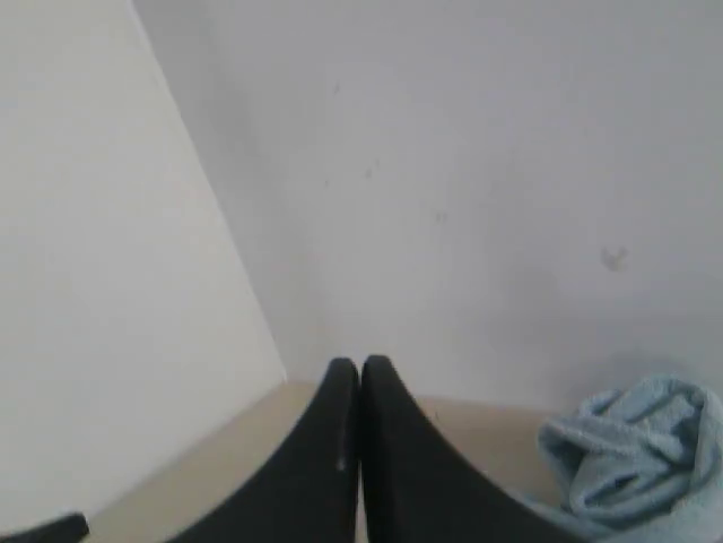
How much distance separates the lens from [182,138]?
994 mm

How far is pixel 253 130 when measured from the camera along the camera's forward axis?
2.980 ft

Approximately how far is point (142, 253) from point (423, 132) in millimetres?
508

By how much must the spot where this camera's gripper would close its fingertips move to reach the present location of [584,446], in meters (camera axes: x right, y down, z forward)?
(0.229, 0.170, 0.452)

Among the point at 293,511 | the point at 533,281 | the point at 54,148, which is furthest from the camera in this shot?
the point at 54,148

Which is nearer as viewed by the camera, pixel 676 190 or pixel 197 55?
pixel 676 190

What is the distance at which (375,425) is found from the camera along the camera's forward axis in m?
0.090

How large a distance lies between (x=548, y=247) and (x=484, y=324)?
16.4cm

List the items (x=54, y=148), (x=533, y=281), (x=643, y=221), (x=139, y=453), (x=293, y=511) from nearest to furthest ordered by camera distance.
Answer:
(x=293, y=511), (x=643, y=221), (x=533, y=281), (x=54, y=148), (x=139, y=453)

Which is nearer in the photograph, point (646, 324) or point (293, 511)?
point (293, 511)

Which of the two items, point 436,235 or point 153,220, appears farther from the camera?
point 153,220

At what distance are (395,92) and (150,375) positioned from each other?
602mm

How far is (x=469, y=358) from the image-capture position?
0.831m

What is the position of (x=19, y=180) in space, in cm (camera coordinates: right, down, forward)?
(-47.5, -9.4, 78.5)

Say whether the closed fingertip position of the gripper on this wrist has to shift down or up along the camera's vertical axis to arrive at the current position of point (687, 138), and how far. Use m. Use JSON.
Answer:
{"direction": "up", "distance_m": 0.137}

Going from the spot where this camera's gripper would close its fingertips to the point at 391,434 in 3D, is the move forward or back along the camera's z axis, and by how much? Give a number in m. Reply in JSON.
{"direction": "back", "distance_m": 0.035}

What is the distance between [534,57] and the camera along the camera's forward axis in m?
0.594

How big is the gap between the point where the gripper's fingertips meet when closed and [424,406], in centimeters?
82.1

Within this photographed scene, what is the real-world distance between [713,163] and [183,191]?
790 millimetres

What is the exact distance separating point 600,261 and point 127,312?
70.0cm

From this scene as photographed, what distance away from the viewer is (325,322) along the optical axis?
1009 mm

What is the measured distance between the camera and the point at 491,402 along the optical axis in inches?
33.11

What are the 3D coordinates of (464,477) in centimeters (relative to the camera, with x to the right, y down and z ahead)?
(1.4, 3.1, 7.5)

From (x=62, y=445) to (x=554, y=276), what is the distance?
72.8cm

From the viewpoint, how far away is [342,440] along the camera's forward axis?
8.4 cm

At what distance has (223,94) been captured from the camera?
0.918 metres

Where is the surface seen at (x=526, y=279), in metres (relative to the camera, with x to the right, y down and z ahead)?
(0.213, 0.041, 0.712)
